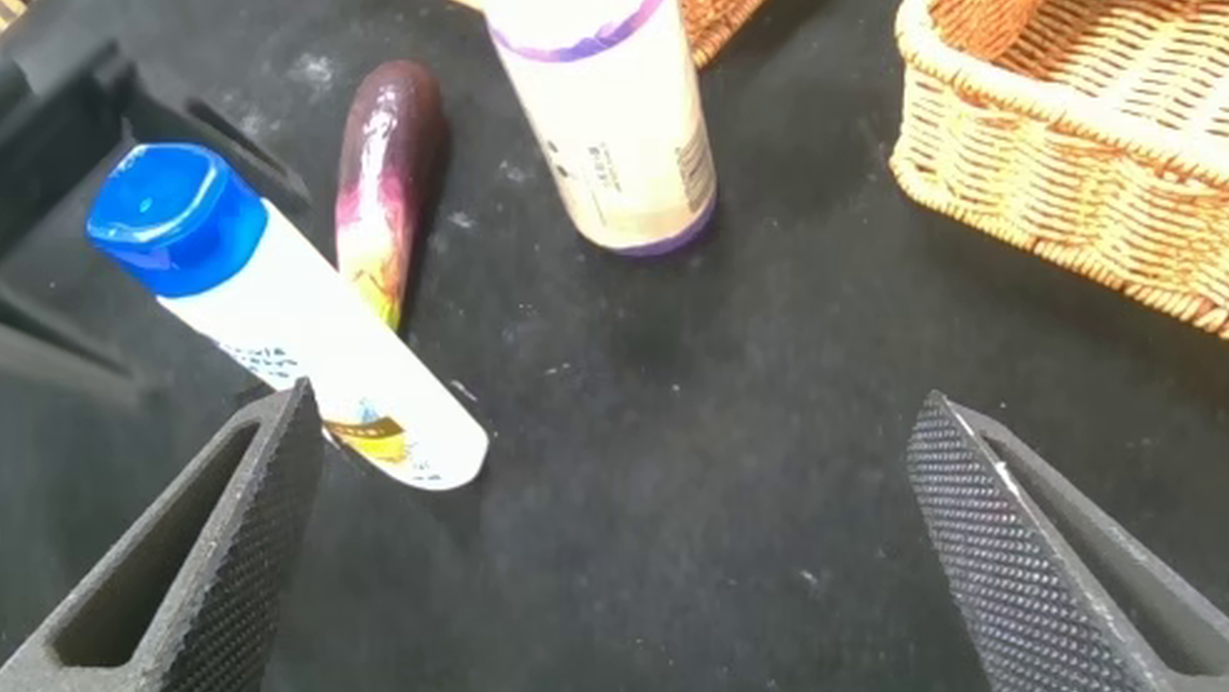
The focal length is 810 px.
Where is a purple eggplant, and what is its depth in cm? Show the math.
Position in the image: (385, 171)
Edge pixels: (339, 186), (433, 198)
Size in pixels = √((433 - 339)² + (198 - 186)²) = 95 px
Real size ≈ 4.5 cm
Depth = focal length × real size / size in pixels = 810 × 4.5 / 95 = 38.4 cm
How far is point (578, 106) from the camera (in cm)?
27.6
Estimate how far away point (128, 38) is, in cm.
57.3
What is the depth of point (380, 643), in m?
0.316
